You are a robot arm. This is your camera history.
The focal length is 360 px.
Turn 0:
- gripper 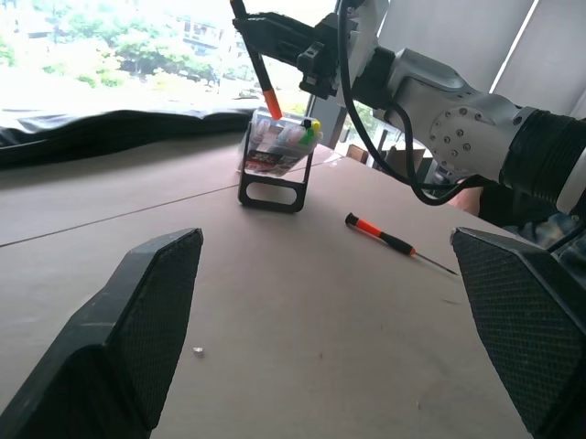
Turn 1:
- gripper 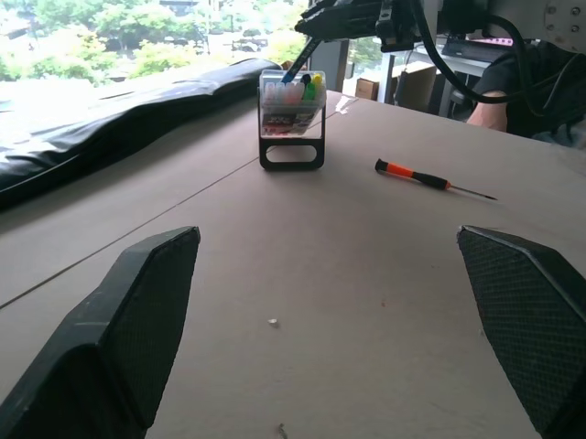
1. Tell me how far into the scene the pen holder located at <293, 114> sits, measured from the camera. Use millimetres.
392 millimetres
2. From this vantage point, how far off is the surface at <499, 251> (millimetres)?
82 millimetres
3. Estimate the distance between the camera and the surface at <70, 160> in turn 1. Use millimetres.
344 millimetres
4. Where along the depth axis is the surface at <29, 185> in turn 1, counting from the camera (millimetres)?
319 millimetres
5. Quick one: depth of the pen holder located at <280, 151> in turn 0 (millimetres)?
396 millimetres
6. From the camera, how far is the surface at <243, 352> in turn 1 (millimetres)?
219 millimetres
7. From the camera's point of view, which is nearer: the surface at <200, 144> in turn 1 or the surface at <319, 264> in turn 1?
the surface at <319, 264> in turn 1
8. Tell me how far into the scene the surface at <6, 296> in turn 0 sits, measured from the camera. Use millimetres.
213 millimetres
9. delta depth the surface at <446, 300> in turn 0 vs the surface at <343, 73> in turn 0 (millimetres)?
86 millimetres
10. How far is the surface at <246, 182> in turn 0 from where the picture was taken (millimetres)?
397 millimetres
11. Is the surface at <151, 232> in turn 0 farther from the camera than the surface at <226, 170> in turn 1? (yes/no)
no
